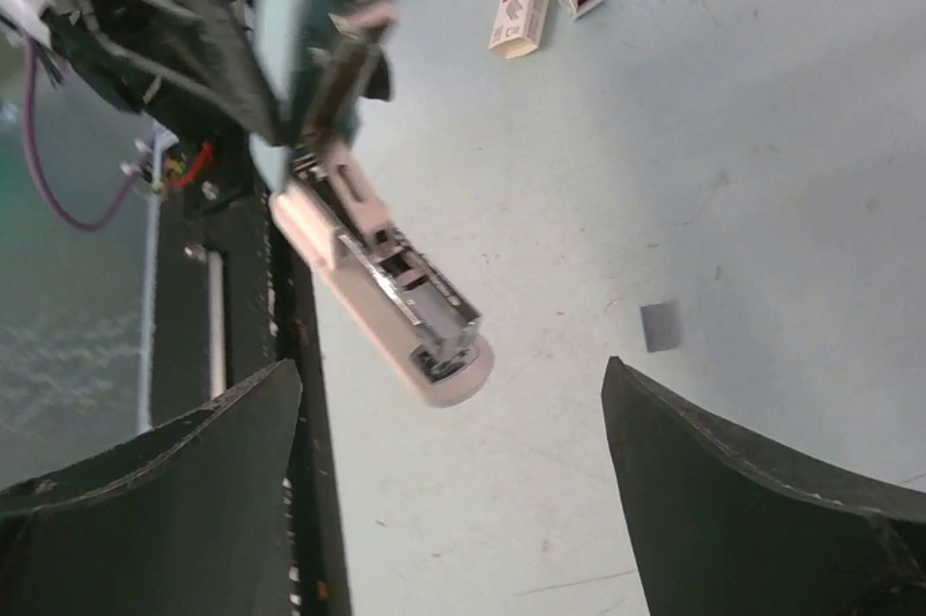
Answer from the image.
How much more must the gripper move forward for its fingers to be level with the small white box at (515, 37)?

12.4 in.

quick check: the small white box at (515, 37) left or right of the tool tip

Right.

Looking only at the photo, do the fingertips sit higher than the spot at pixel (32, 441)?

Yes.

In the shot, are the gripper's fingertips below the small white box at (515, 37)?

Yes.

